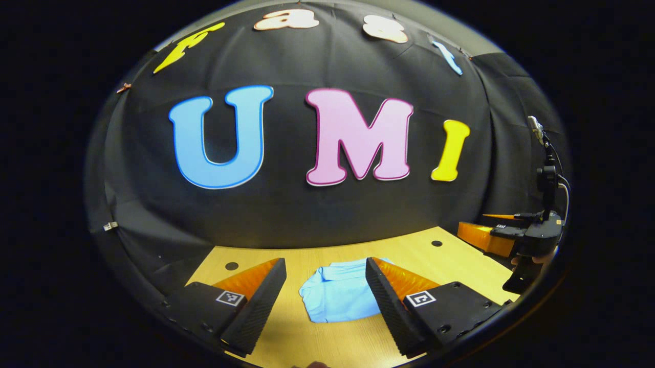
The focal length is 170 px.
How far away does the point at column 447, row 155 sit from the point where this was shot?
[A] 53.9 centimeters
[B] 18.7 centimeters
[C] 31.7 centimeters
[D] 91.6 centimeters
[A] 53.9 centimeters

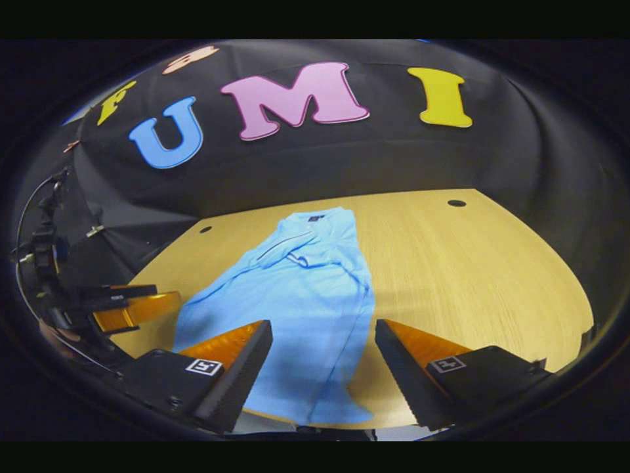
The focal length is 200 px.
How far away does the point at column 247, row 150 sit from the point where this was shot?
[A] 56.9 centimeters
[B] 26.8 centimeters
[A] 56.9 centimeters

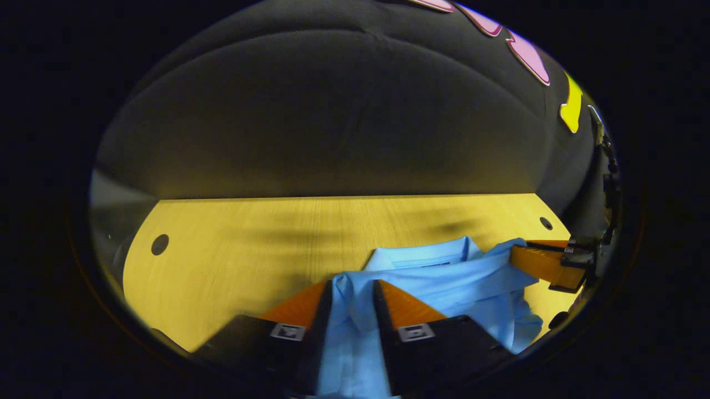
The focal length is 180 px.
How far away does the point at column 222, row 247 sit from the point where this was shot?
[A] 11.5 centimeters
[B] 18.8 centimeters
[B] 18.8 centimeters

